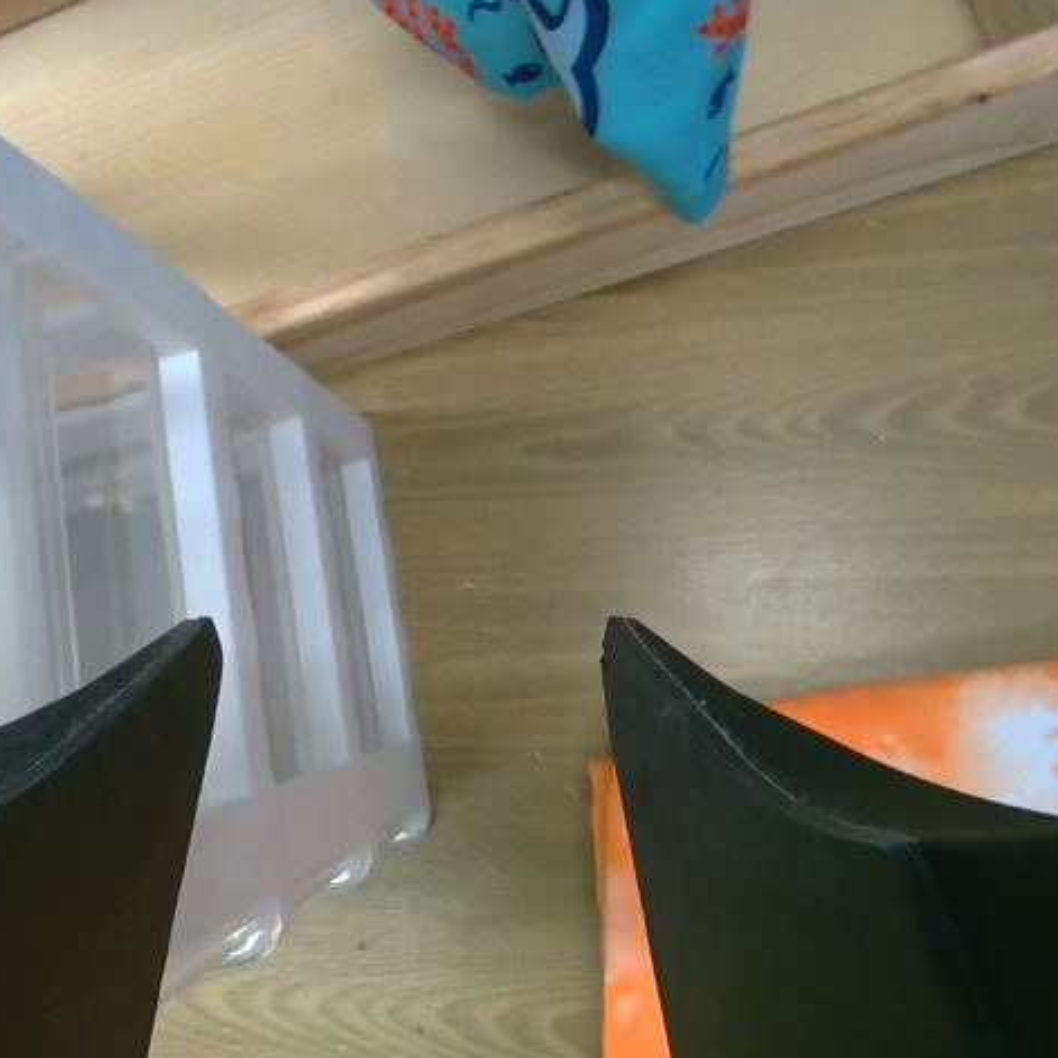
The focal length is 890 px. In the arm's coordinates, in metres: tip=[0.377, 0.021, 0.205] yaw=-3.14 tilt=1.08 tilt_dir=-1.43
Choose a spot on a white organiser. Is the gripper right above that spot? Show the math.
White organiser: pixel (12, 452)
Spot straight below the gripper: (556, 667)
Gap right in the picture ≈ -0.066 m
Gap up in the picture ≈ 0.032 m
Picture right, in the arm's axes = (cos(yaw), sin(yaw)) = (cos(-3.14), sin(-3.14)) = (-1.000, -0.002)
Picture up, in the arm's axes = (-sin(yaw), cos(yaw)) = (0.002, -1.000)
Move = gap right × picture right + gap up × picture up = -0.066 × (-1.000, -0.002) + 0.032 × (0.002, -1.000) = (0.066, -0.032) m
New position = tip + move = (0.377, 0.021) + (0.066, -0.032) = (0.443, -0.011) m
Length of the move = √(0.066² + (-0.032)²) = 0.073 m
Lined up (within 0.02 m)? 0.073 ≥ 0.02, so no
